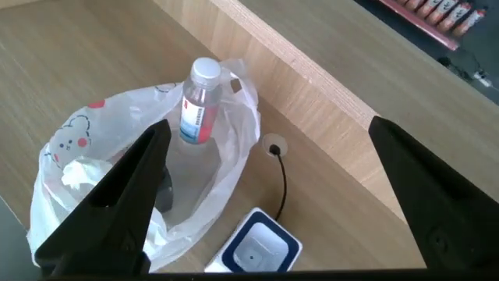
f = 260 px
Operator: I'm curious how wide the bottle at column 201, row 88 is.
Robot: 52 millimetres
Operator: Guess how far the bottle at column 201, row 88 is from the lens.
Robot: 347 millimetres
